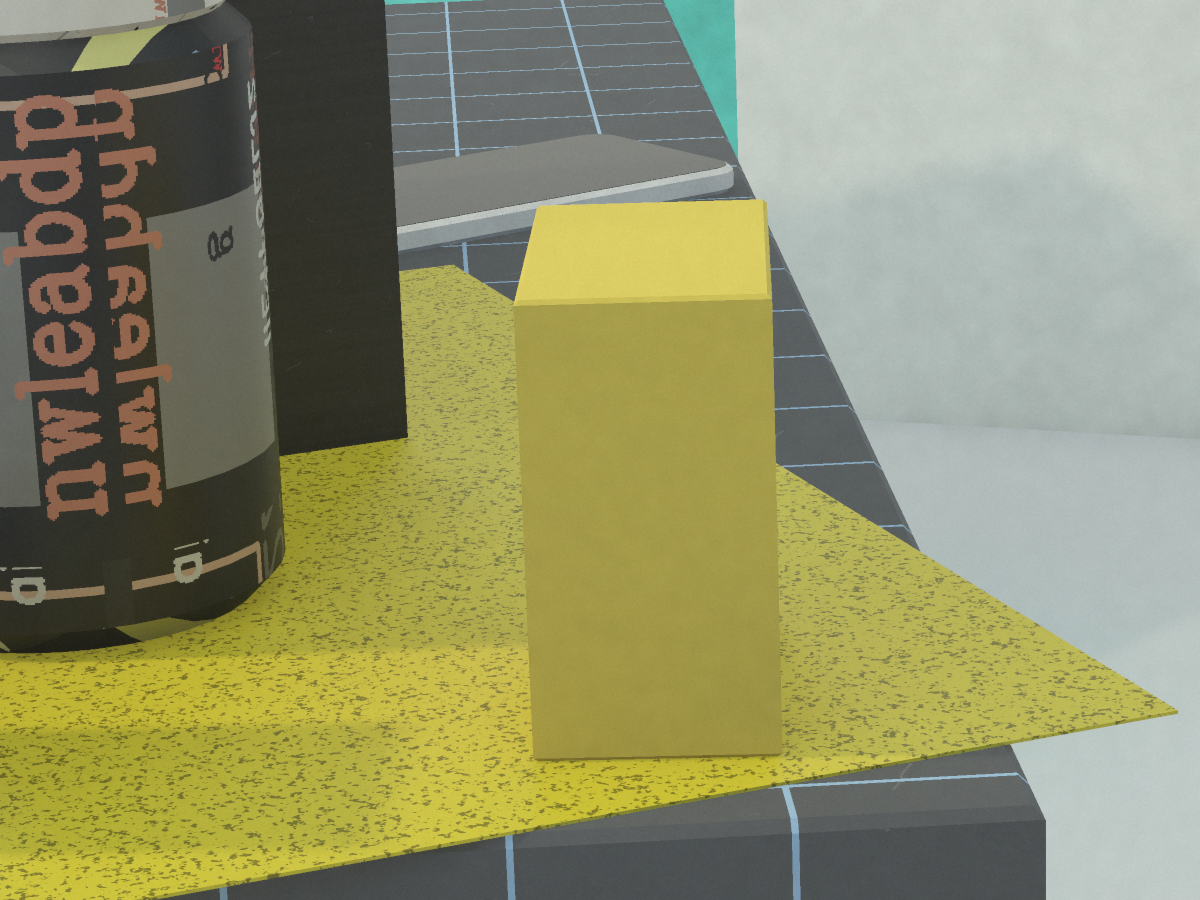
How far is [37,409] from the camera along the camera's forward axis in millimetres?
662

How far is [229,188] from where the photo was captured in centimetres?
67.6

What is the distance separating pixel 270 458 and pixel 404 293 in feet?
0.858

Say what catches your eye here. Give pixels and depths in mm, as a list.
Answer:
- box [649,481]: 601 mm

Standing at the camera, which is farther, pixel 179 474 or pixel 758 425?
pixel 179 474

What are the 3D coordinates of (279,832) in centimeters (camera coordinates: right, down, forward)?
(-5.4, 6.5, 58.9)

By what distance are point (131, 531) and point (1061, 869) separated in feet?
7.361

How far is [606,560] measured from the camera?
1.984 ft

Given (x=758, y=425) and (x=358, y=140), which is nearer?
(x=758, y=425)

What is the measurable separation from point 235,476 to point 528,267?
0.100 metres

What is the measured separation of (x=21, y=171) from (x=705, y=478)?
14.7 cm

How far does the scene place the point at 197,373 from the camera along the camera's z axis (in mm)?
675

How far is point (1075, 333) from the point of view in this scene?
4037mm

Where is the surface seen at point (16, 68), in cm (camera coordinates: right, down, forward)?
(-10.8, -7.1, 64.5)

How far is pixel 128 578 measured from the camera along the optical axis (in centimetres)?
67.5

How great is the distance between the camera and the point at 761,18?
4056 mm

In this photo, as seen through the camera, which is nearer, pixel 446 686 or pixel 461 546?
pixel 446 686

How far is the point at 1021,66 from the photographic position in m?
3.971
